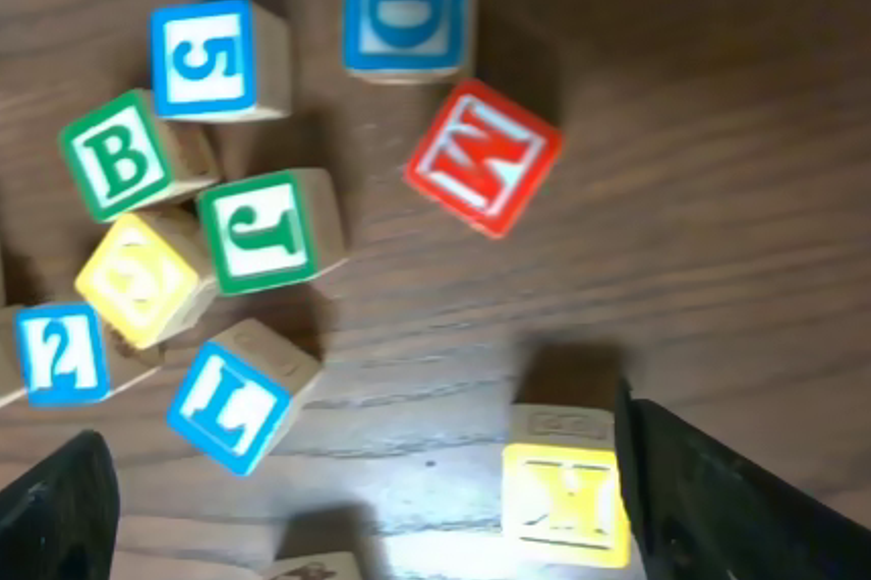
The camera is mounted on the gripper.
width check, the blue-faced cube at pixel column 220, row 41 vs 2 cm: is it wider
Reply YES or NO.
YES
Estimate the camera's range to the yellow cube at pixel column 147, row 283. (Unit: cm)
19.1
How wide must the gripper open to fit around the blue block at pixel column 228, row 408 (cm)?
2.9
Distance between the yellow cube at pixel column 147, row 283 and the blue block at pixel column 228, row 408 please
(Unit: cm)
4.3
